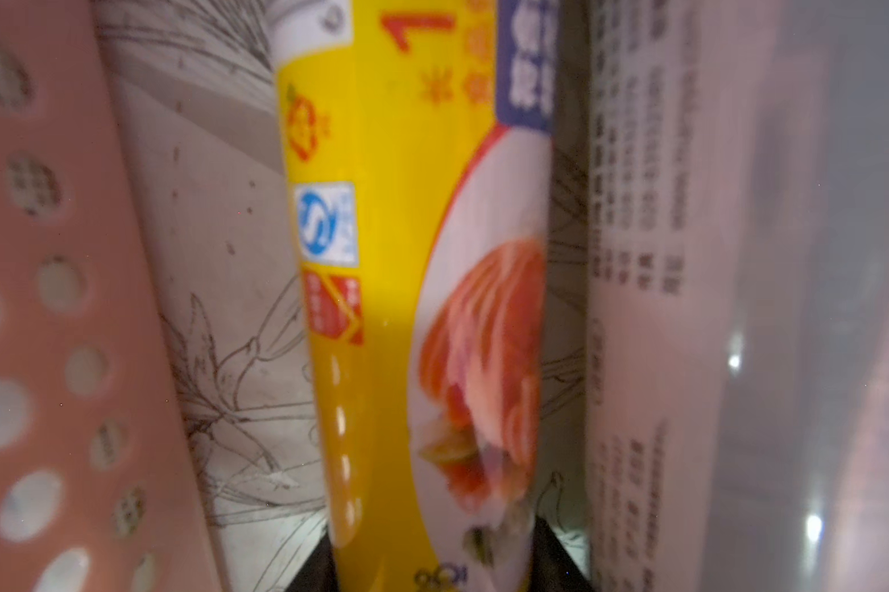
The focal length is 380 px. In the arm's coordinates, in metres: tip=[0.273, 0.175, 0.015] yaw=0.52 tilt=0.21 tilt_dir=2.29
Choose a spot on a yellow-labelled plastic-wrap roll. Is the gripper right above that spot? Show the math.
Yellow-labelled plastic-wrap roll: pixel (433, 540)
Spot straight below the gripper: (441, 519)
Offset right in the image ≈ 0.000 m
Offset up in the image ≈ 0.029 m, after correcting for the viewing angle (in raw pixels, the point is below the landing spot)
Image right, in the arm's axes = (cos(yaw), sin(yaw)) = (cos(0.52), sin(0.52)) = (0.868, 0.497)
Image up, in the arm's axes = (-sin(yaw), cos(yaw)) = (-0.497, 0.868)
Move = offset right × image right + offset up × image up = 0.000 × (0.868, 0.497) + 0.029 × (-0.497, 0.868) = (-0.014, 0.025) m
Target = tip + move = (0.273, 0.175) + (-0.014, 0.025) = (0.259, 0.200) m
Distance to move = √((-0.014)² + 0.025²) = 0.029 m
Lined up (within 0.02 m)? 0.029 ≥ 0.02, so no
